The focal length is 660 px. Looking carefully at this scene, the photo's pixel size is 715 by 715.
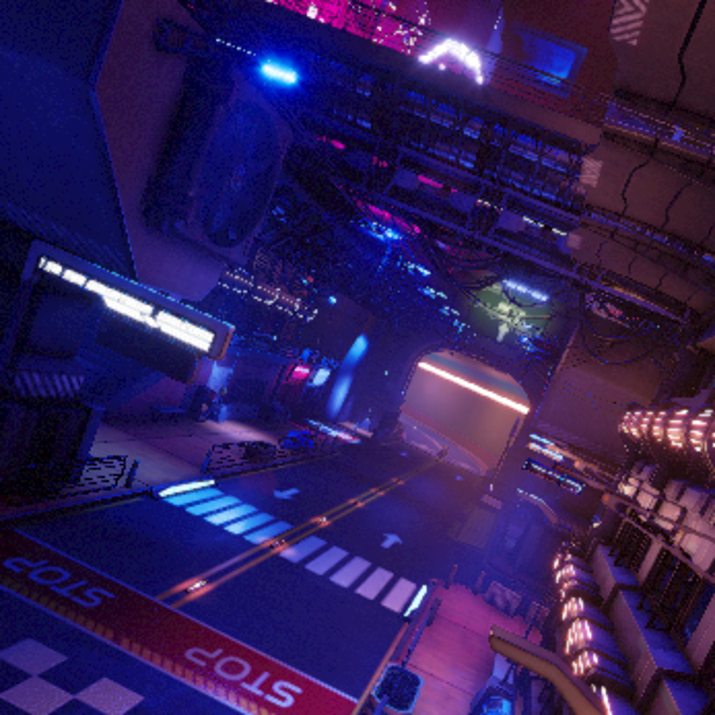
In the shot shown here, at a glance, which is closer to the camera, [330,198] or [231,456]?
[330,198]

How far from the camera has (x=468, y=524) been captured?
41.5 m

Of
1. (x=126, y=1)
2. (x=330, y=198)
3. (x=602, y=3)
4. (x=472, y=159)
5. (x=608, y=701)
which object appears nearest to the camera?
(x=608, y=701)

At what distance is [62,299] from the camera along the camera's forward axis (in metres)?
20.7

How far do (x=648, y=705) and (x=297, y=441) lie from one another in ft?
107

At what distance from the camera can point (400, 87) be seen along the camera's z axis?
99.2 ft

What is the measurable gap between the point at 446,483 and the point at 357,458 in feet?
31.1

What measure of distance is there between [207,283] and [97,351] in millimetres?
17047

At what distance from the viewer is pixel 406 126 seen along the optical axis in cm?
3098

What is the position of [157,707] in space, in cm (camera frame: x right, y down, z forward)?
(-402, 708, 1269)

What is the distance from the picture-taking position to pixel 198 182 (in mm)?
17735

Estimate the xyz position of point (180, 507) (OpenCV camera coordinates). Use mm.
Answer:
(-6491, 5725, 24591)

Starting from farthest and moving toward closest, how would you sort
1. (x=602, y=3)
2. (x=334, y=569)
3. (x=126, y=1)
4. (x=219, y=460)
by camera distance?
1. (x=602, y=3)
2. (x=219, y=460)
3. (x=334, y=569)
4. (x=126, y=1)

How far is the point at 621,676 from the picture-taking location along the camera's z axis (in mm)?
9391

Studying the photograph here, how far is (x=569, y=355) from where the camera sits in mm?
31306

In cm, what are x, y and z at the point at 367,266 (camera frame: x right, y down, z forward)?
(82, -508, 4159)

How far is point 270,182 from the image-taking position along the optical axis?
21225 mm

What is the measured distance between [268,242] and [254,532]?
43.8 ft

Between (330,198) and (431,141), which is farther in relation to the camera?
(431,141)

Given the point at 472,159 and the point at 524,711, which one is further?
the point at 472,159

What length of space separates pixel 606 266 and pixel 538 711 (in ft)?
41.0

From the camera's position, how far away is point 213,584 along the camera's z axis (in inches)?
756

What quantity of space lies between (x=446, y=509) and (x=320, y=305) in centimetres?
2968
